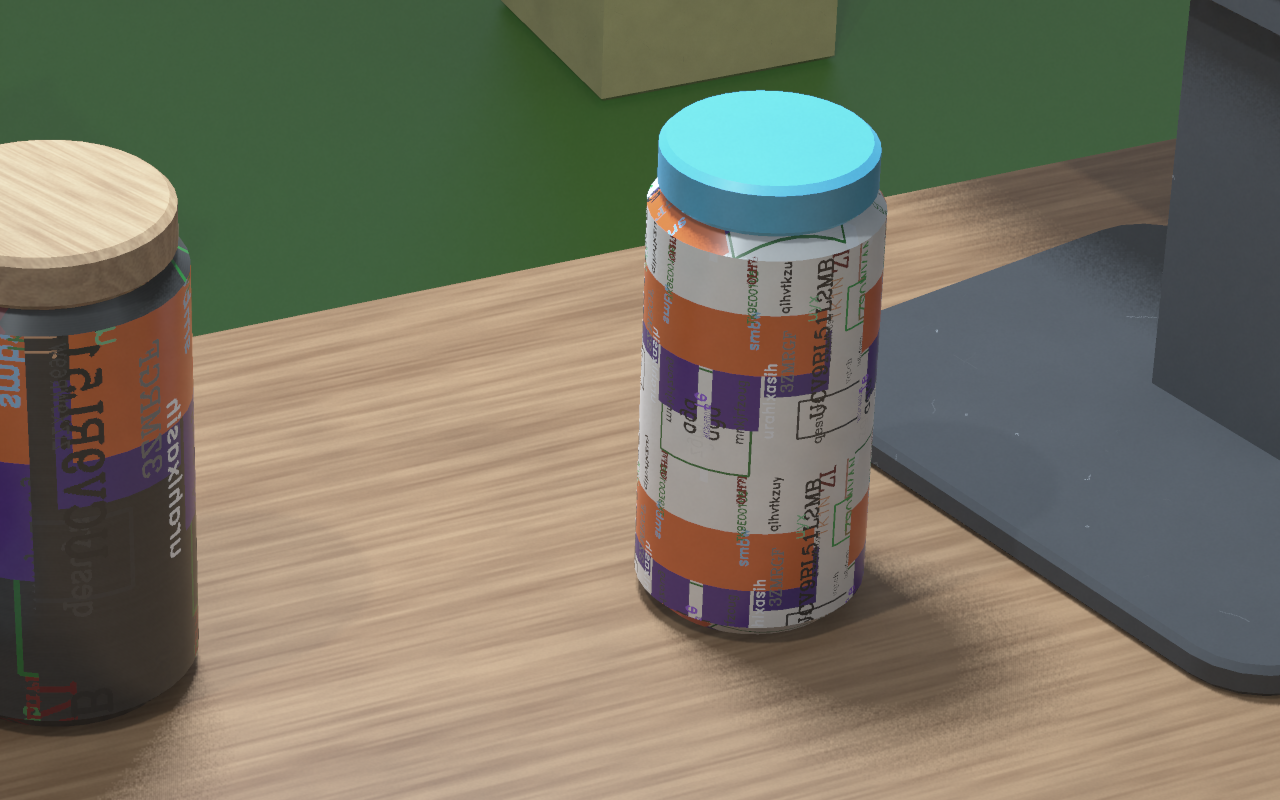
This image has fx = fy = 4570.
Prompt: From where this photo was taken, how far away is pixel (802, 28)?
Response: Pixel (802, 28) sits about 11.7 ft away.

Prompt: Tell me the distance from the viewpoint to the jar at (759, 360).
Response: 4.0 ft or so.

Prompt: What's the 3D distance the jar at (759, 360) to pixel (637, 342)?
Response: Looks like 0.6 ft.

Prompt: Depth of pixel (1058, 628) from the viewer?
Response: About 4.2 ft.

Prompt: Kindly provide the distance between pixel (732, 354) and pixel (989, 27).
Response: Just about 8.1 ft.

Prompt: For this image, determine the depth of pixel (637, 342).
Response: Depth: 4.6 ft.

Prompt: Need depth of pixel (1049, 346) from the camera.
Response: Looks like 4.6 ft.

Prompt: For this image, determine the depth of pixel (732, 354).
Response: Maybe 4.0 ft.

